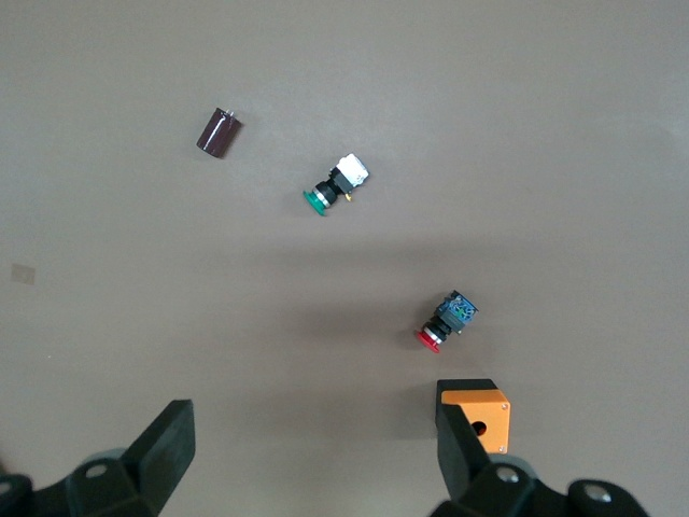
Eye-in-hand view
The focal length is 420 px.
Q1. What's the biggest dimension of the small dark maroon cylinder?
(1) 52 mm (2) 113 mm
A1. 1

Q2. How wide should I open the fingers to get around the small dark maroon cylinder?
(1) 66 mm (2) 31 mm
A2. 2

